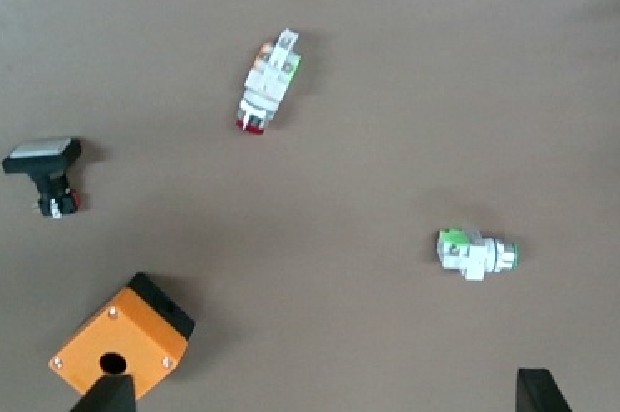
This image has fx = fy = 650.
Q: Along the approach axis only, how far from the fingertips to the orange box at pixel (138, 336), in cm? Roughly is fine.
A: 32 centimeters.
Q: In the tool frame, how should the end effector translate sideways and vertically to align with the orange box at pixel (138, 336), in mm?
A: You'd move 171 millimeters left and 117 millimeters down.
